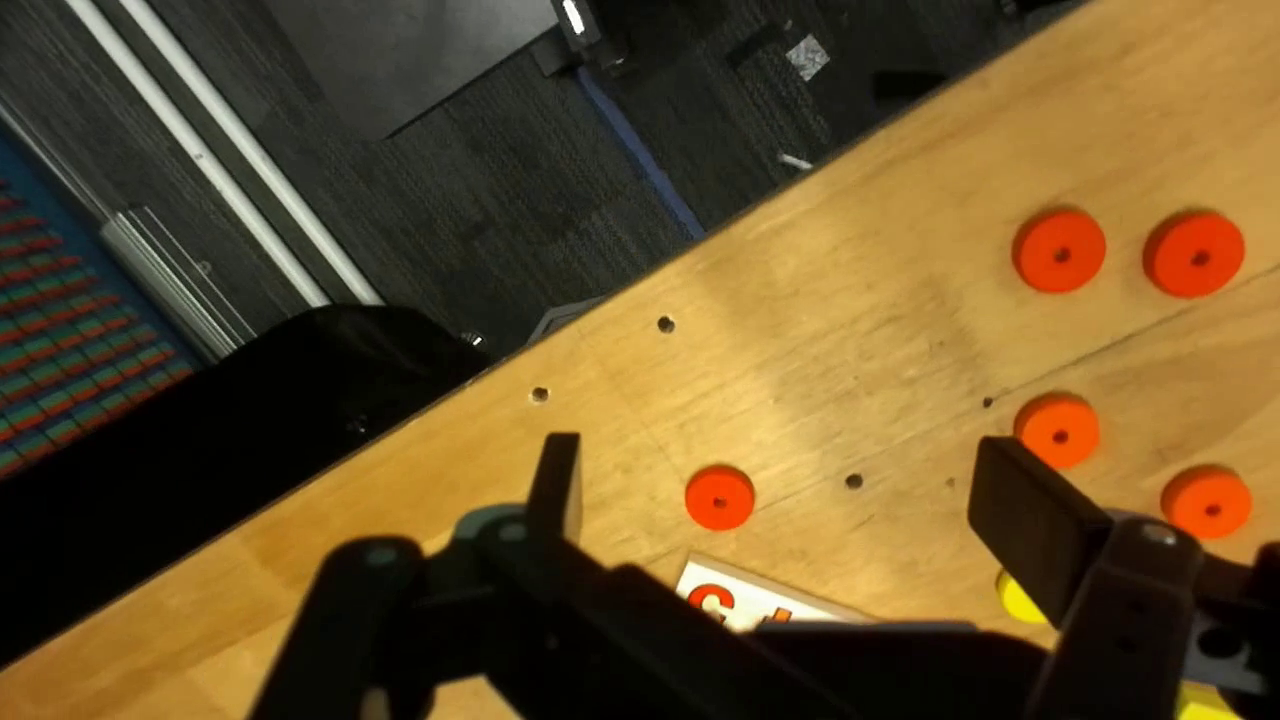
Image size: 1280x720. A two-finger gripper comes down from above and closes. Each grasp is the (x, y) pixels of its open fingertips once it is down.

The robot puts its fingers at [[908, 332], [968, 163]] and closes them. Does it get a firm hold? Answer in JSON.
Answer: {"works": false, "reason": "misses"}

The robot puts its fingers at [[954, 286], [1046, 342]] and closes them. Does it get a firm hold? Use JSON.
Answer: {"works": false, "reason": "misses"}

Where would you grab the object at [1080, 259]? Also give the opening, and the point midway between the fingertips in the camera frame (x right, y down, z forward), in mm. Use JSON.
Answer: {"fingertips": [[1014, 303], [1100, 191]], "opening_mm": 59, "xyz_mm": [188, -52, 335]}

